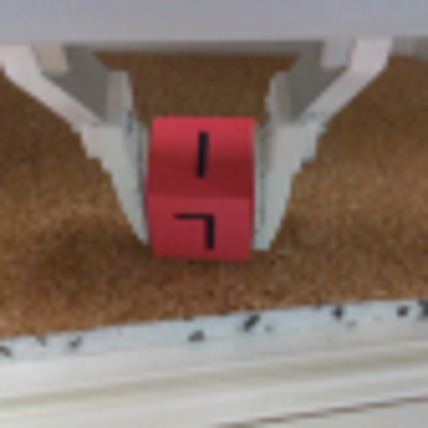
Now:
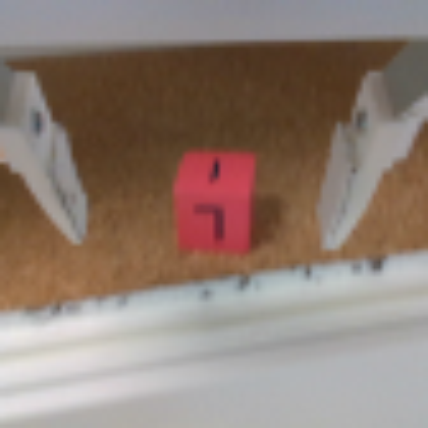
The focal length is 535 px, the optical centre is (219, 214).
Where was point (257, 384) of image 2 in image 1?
out of view
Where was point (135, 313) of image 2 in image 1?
[94, 357]
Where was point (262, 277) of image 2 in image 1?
[276, 314]
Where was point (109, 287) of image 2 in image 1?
[59, 317]
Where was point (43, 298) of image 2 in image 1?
out of view
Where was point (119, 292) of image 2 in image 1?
[74, 325]
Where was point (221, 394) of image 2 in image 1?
out of view
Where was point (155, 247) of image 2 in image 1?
[130, 265]
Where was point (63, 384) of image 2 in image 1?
out of view
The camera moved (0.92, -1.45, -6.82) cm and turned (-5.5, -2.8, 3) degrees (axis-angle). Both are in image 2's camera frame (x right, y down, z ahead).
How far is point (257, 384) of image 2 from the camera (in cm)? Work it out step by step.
Match in image 1: out of view, so can't triangulate
Depth by eye ≈ 21.6 cm
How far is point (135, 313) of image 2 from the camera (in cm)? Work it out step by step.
Match in image 1: (94, 357)
Lens distortion: small
Corrected for the turn = (94, 357) rotated by (5.5, 2.8, -3) degrees = (130, 308)
Parallax in x = 130 − 135 = -5 px, too small to triangulate
Depth by eye ≈ 24.3 cm
